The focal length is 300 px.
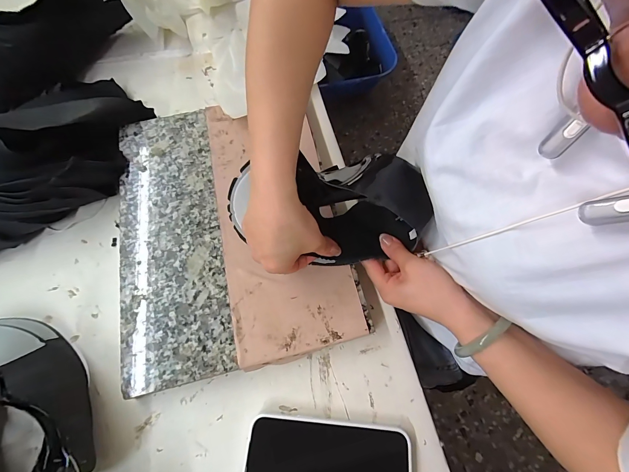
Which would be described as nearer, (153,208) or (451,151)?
(451,151)

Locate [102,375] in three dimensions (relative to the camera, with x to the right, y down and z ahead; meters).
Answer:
(-0.244, 0.160, 0.346)

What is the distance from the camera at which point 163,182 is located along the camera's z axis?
0.416 m

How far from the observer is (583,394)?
25.0 centimetres

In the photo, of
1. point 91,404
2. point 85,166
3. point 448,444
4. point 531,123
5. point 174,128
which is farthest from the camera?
point 448,444

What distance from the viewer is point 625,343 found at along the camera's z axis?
0.180 metres

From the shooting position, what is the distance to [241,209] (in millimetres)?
362

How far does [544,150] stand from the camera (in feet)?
0.643

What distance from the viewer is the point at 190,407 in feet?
1.092

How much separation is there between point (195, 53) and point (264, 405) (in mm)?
587

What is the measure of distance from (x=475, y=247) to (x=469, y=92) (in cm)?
11.9

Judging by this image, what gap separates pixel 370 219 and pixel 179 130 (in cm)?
31.2

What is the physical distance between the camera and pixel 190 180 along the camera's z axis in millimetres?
417

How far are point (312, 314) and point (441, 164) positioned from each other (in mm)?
207

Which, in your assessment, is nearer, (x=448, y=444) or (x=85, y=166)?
(x=85, y=166)

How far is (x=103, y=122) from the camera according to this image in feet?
1.392

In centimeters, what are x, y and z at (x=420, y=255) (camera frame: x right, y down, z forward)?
(12.1, 2.2, 34.3)

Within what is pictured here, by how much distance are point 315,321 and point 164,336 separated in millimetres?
171

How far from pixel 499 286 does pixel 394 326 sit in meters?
0.157

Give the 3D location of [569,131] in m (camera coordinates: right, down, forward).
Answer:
(0.153, -0.063, 0.181)

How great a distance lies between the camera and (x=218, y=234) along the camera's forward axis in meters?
0.384

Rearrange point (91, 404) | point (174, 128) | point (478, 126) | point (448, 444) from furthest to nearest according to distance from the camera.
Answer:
point (448, 444) → point (174, 128) → point (91, 404) → point (478, 126)

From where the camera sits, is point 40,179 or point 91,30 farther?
point 91,30
